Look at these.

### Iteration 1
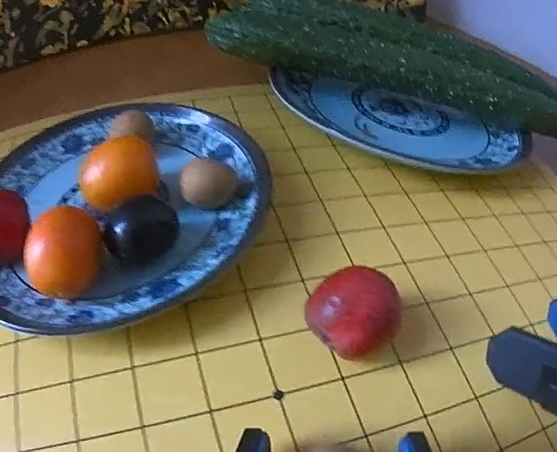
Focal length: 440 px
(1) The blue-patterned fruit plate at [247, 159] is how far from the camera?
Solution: 206 millimetres.
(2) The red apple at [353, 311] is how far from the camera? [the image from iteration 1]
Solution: 131 millimetres.

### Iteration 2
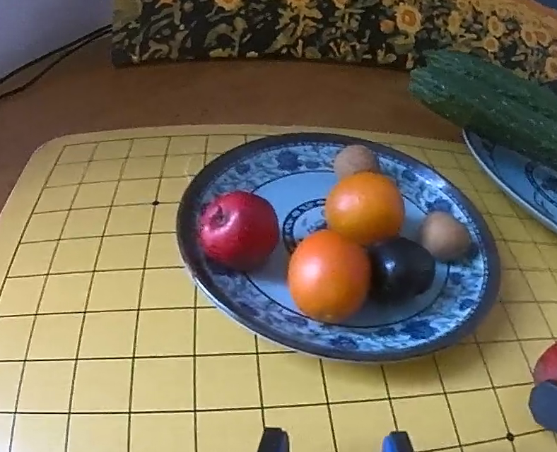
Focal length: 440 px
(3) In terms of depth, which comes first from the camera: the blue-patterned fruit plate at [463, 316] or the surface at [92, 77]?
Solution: The blue-patterned fruit plate at [463, 316].
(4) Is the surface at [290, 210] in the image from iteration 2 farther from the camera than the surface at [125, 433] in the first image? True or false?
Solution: True.
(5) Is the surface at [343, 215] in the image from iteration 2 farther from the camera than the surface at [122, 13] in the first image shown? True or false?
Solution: False.

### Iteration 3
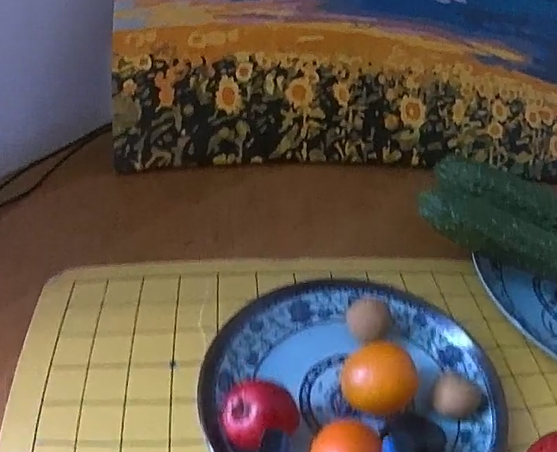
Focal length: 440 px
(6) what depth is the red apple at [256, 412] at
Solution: 155 millimetres.
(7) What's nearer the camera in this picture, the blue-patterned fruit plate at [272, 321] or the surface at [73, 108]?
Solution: The blue-patterned fruit plate at [272, 321].
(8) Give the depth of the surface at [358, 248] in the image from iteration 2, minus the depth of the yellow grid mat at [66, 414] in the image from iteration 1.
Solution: 32 millimetres.

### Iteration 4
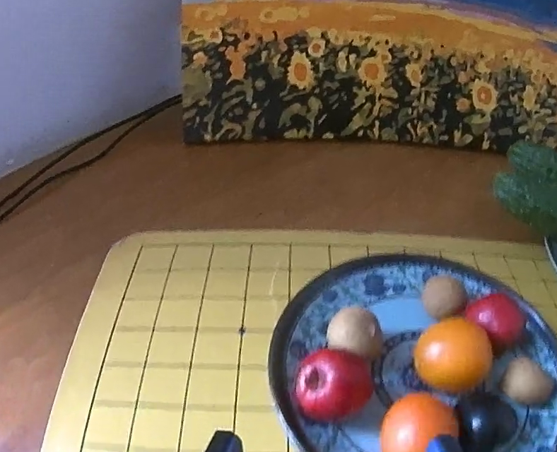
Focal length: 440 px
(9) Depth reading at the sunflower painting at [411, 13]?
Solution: 347 millimetres.
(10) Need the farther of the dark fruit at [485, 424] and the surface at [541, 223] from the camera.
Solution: The surface at [541, 223].
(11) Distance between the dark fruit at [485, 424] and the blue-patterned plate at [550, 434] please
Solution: 45 millimetres.
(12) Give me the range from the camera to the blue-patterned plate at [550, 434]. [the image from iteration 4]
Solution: 148 millimetres.
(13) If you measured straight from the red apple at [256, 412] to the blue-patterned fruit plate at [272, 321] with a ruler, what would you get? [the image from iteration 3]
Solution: 73 millimetres.
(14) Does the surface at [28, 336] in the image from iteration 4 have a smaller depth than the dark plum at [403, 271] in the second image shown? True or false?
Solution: False.
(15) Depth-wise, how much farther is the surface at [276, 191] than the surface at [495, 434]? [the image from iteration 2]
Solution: 87 millimetres.
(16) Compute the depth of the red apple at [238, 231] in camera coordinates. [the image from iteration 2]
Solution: 163 millimetres.
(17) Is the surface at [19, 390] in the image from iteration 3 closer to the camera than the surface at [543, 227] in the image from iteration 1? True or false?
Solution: True.
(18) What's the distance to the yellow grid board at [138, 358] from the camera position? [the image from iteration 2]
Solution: 151 millimetres.
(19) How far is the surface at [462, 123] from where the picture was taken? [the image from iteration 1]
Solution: 278 millimetres.
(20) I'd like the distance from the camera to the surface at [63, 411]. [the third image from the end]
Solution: 132 millimetres.
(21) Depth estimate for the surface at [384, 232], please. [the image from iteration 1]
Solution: 197 millimetres.
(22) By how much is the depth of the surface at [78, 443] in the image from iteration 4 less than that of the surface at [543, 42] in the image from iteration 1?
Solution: 281 millimetres.
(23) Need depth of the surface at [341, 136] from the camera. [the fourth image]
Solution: 385 millimetres.
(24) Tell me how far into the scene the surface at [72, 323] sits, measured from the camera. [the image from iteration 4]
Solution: 223 millimetres.
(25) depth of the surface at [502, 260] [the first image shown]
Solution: 193 millimetres.
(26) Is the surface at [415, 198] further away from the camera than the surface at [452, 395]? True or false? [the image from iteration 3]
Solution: True.
